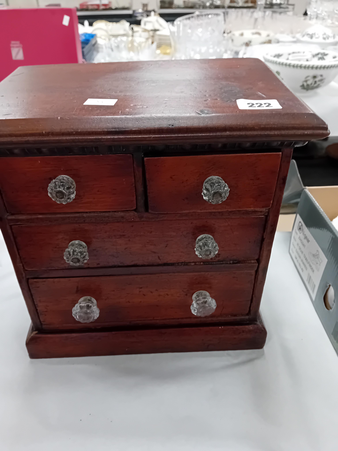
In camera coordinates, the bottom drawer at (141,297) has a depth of 0.675 m.
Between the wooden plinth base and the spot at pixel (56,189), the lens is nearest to the spot at pixel (56,189).
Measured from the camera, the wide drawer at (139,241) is 0.628 m away.
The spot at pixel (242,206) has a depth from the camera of 0.600 m.
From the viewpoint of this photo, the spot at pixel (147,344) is 0.710 m away.
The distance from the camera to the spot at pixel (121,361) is 0.711 m.
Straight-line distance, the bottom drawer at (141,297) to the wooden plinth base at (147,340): 0.074 m.
